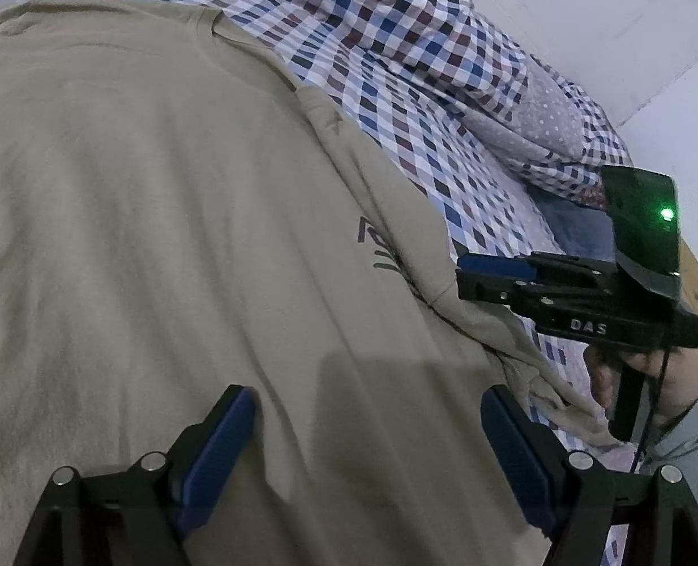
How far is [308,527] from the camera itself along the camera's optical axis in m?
0.108

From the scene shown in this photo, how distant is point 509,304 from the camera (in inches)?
7.65

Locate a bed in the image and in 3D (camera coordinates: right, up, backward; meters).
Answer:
(427, 93), at (0.147, 0.369, -0.591)

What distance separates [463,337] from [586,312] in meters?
0.099

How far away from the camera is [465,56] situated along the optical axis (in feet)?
1.750

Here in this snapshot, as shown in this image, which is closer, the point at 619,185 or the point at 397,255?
the point at 619,185

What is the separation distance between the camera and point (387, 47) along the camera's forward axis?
1.743ft

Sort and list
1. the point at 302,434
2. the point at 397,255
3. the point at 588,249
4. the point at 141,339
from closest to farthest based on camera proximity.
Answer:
the point at 141,339, the point at 302,434, the point at 397,255, the point at 588,249

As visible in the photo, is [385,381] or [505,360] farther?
[505,360]

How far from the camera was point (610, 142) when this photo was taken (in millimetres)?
715

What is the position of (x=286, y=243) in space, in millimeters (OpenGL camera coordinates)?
(-33, 21, -183)

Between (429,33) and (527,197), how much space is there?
1.683ft

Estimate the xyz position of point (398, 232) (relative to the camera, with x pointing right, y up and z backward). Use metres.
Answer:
(0.034, 0.035, -0.242)

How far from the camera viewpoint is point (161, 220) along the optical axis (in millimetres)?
140

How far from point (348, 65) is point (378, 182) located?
30.2 centimetres

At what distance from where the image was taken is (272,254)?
0.173m

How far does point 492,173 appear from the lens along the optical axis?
26.39 inches

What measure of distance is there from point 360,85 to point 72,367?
44.7 centimetres

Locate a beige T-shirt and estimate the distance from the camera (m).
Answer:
(144,244), 0.130 m
